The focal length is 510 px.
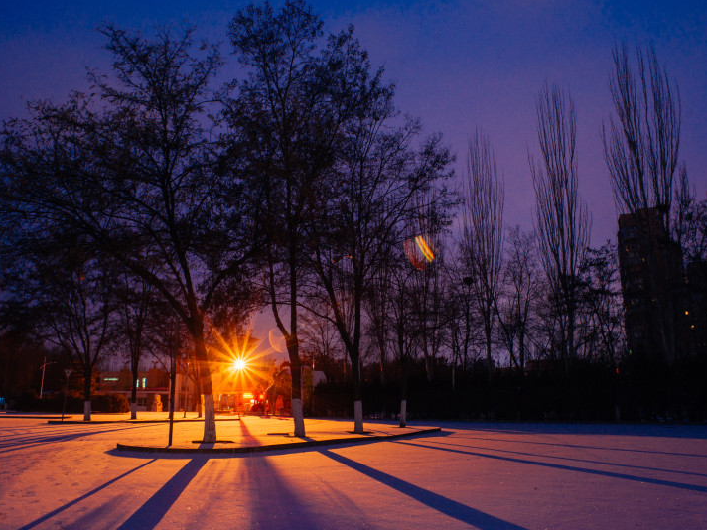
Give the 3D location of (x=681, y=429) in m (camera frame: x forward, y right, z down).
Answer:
(18.58, 12.12, 6.07)

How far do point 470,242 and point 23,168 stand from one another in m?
29.2

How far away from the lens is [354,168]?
67.2 ft

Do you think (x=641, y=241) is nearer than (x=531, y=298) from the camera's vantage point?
Yes

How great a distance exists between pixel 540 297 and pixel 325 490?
3296cm

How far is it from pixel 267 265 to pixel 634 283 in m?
24.4

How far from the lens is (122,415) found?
40105 millimetres

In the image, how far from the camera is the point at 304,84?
59.6 feet

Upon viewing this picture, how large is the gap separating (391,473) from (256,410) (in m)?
42.3

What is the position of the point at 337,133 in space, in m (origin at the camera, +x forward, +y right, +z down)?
(18.83, -0.59, -4.74)

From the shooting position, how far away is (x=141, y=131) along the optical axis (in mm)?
14349

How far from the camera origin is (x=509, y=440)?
1534cm

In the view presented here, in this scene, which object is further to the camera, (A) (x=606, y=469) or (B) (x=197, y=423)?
(B) (x=197, y=423)

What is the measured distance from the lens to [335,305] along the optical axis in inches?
739

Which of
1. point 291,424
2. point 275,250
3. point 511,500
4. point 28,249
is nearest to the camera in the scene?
point 511,500

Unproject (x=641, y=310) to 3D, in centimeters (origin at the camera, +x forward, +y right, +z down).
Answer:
(3374, 1911, 301)

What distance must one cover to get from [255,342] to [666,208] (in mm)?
32497

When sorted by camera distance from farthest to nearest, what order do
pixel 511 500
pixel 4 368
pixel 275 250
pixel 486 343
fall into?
pixel 4 368
pixel 486 343
pixel 275 250
pixel 511 500

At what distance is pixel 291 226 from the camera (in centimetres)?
1696

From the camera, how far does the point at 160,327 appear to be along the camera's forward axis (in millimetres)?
32368

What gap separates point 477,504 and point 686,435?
13.4 meters

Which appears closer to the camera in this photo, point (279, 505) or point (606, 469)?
point (279, 505)

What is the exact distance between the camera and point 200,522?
5361 millimetres
